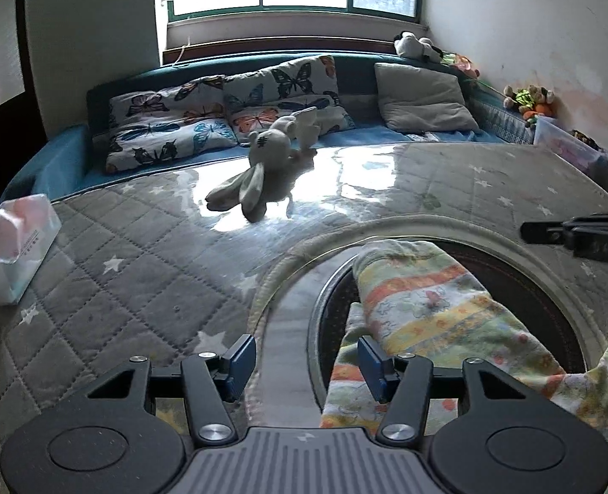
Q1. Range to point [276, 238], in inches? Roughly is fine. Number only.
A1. 11

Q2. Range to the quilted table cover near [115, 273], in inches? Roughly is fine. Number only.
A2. 10

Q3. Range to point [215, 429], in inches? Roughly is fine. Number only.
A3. 2

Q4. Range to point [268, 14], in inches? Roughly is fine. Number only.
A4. 69

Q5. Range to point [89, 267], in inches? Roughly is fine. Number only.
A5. 10

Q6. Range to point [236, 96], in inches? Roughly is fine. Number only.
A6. 54

